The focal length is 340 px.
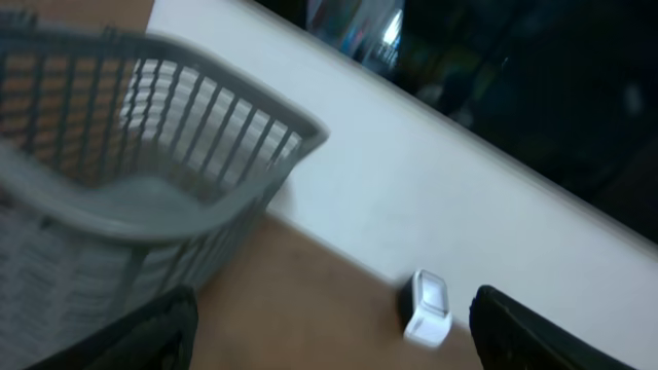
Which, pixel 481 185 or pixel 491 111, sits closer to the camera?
pixel 481 185

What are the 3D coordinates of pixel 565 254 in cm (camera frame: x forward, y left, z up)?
(70.4, -49.8, -14.6)

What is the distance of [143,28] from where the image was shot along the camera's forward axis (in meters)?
0.726

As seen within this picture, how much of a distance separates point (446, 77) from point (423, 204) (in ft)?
4.164

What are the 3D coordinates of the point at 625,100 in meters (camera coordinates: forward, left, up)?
(1.640, -1.456, 0.425)

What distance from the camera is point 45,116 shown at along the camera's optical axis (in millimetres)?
398

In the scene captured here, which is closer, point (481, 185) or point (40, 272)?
point (40, 272)

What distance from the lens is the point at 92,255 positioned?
21.1cm

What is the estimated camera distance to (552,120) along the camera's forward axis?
5.676 ft

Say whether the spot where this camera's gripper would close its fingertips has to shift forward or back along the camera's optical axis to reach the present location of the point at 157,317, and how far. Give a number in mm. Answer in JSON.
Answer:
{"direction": "back", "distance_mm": 19}

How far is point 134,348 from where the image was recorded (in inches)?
2.66

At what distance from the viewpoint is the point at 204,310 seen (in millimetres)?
483

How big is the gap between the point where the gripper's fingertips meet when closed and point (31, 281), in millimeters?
252

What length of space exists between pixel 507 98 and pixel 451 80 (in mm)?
301

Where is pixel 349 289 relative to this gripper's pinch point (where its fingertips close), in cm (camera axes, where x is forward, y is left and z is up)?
(61.0, -3.7, -18.5)

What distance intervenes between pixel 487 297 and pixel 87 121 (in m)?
0.546

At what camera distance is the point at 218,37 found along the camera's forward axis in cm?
69.3

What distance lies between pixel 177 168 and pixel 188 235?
17.24 inches

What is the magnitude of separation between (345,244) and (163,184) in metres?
0.409

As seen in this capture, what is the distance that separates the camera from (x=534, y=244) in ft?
2.326

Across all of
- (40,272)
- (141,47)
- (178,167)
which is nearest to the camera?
(40,272)

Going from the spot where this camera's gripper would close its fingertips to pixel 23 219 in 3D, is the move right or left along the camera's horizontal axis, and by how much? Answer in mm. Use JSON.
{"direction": "left", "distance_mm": 193}

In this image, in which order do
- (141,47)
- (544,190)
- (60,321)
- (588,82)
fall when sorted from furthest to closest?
(588,82), (544,190), (141,47), (60,321)

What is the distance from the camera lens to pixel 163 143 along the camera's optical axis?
59.7 centimetres

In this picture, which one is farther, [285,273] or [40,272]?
[285,273]

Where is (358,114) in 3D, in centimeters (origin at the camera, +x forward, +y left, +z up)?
(68.8, -5.4, 14.6)

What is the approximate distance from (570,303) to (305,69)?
0.772 metres
